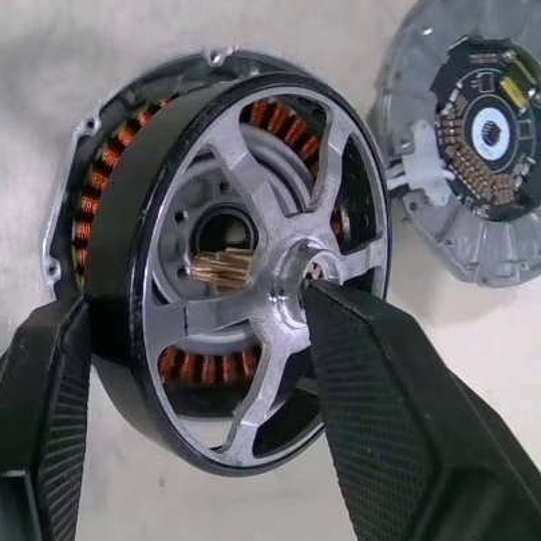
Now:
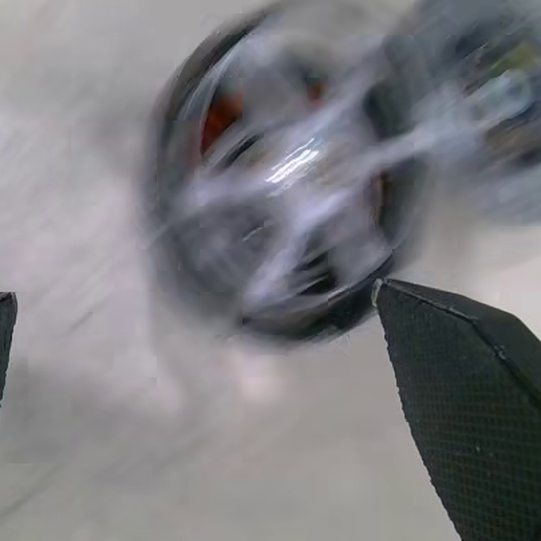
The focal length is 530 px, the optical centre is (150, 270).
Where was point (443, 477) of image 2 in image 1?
on the gripper
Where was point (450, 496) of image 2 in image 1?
on the gripper
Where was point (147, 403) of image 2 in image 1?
hidden
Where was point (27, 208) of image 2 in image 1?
out of view
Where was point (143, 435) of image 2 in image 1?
hidden
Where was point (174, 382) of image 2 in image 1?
hidden
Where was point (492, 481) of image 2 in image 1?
on the gripper
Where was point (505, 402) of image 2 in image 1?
on the gripper
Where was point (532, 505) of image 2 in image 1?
on the gripper
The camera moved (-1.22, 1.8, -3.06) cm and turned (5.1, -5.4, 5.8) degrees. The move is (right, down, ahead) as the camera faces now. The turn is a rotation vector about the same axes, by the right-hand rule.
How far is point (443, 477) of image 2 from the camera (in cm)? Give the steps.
Match in image 1: it moves with the camera, so can't triangulate
Depth ≈ 8.1 cm
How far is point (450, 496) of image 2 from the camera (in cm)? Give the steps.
Match in image 1: it moves with the camera, so can't triangulate
Depth ≈ 7.9 cm
